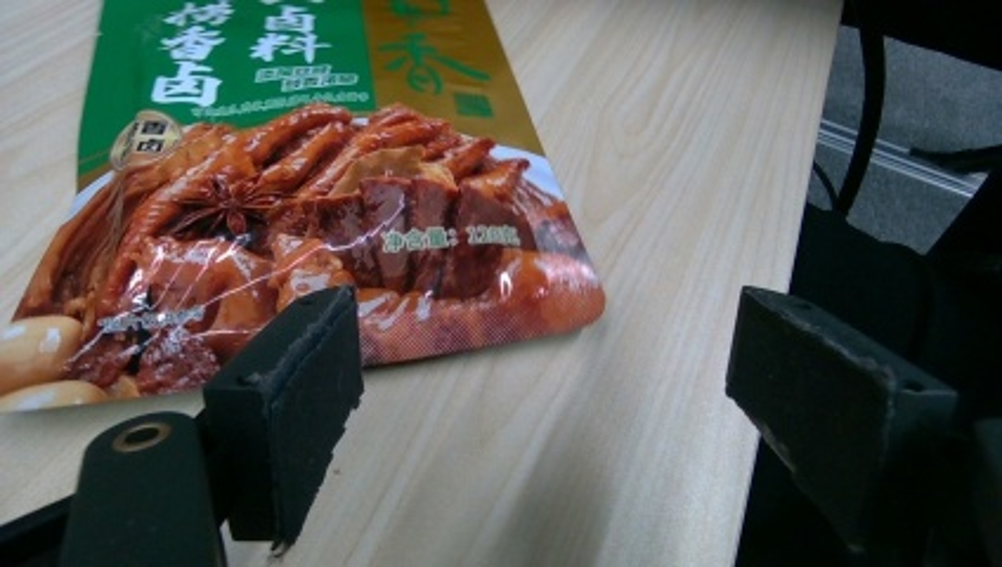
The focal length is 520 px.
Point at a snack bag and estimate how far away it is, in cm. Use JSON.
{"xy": [310, 154], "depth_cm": 16.7}
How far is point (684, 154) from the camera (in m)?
0.200
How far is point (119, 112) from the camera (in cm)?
18.1
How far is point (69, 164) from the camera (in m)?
0.174
